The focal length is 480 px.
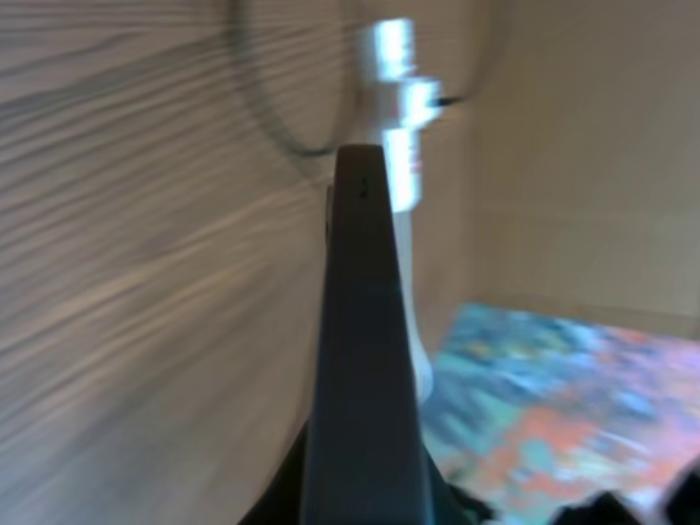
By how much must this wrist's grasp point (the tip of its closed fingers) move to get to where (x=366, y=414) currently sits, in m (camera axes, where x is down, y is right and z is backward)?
(-0.011, 0.000, 0.024)

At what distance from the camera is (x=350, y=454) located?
66mm

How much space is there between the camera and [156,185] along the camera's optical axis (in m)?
0.286

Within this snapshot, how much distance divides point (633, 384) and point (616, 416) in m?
0.100

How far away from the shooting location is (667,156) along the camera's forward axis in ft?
2.481

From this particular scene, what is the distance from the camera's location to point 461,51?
0.778 m

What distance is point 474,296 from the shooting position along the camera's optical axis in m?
1.052

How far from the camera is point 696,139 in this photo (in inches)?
28.62

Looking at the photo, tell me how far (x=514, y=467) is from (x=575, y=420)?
0.250 metres

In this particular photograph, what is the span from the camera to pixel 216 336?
0.349 meters

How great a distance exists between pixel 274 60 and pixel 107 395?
10.34 inches

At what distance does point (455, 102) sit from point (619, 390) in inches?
27.50

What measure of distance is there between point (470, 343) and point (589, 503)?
0.938m

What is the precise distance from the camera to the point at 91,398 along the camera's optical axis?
10.43 inches

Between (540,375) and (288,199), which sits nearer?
(288,199)

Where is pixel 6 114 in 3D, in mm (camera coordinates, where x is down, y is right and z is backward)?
(-65, -151, -212)

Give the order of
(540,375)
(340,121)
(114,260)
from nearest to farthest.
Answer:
(114,260) → (340,121) → (540,375)

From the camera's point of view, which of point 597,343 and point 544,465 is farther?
point 544,465

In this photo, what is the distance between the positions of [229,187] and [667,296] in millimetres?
853

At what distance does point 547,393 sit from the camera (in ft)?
3.527

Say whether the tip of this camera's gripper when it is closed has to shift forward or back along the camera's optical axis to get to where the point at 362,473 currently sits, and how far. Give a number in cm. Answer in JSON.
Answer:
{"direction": "back", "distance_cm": 3.2}

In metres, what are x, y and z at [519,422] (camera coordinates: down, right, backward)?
(0.395, 0.420, -1.152)

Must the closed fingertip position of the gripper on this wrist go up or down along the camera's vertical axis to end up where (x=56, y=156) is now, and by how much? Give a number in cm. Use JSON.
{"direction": "up", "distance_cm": 8.5}

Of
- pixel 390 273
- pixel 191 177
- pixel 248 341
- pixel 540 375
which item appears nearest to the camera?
pixel 390 273

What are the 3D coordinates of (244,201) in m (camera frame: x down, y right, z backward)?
(-0.045, -0.079, -0.356)

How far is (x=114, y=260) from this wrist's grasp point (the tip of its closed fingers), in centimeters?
22.0

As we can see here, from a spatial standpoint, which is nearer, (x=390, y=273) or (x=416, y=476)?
(x=416, y=476)
